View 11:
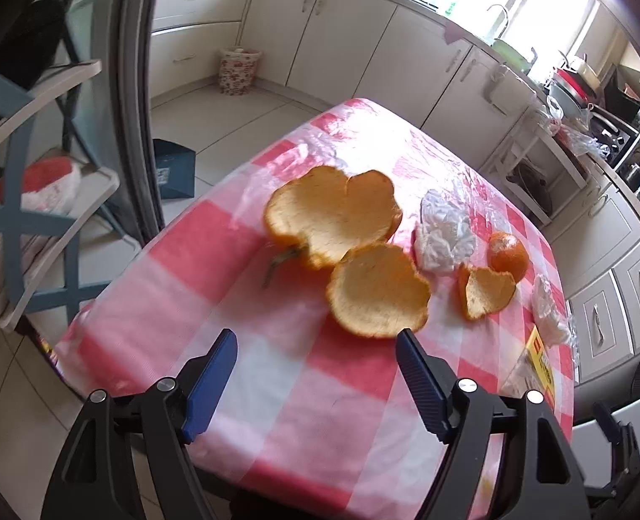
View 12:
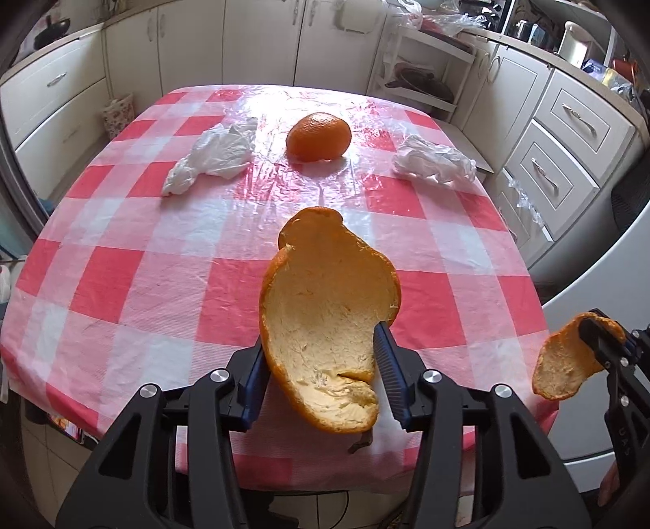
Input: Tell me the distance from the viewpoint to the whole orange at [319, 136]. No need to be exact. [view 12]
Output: approx. 22cm
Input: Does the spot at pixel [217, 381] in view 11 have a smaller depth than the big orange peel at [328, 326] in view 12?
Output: yes
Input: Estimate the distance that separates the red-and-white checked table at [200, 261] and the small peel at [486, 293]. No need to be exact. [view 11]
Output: approx. 24cm
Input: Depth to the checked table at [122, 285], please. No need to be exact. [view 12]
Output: approx. 13cm
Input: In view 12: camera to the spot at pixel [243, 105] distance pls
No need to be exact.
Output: approx. 29cm
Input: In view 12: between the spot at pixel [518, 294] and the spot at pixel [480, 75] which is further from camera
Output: the spot at pixel [480, 75]
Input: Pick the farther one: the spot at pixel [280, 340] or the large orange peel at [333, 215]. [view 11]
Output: the large orange peel at [333, 215]
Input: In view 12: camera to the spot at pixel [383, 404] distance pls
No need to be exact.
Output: approx. 11cm
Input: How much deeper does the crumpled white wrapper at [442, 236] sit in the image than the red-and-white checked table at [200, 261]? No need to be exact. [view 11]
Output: approx. 7cm
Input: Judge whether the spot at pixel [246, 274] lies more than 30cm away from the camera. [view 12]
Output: no
